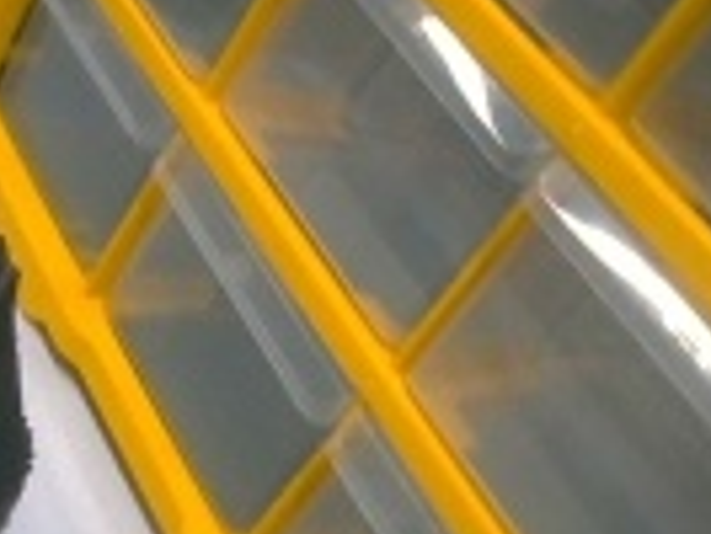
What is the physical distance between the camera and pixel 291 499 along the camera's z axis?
358mm

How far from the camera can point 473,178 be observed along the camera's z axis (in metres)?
0.317

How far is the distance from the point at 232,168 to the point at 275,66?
3.6cm

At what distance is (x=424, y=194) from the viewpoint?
32.9 cm

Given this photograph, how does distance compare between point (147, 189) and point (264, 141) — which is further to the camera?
point (147, 189)

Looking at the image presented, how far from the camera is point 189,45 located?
0.400 m

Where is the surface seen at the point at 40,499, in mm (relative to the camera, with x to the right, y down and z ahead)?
(-104, 77, 389)

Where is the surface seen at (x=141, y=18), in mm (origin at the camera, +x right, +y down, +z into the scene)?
(-75, -88, 412)

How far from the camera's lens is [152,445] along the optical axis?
1.316 ft

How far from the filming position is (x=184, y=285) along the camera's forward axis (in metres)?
0.401

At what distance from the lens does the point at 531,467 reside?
300 millimetres

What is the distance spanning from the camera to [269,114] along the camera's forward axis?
0.374 meters

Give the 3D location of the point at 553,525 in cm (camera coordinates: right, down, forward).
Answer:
(5.0, 6.6, 29.6)

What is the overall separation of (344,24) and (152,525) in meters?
0.185

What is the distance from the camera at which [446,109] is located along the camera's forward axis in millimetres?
310

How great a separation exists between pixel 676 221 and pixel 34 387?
0.252 m

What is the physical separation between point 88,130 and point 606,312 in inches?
9.26

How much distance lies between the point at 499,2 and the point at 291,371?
0.123 metres

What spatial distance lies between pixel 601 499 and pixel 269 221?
0.137 m

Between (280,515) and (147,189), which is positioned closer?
(280,515)
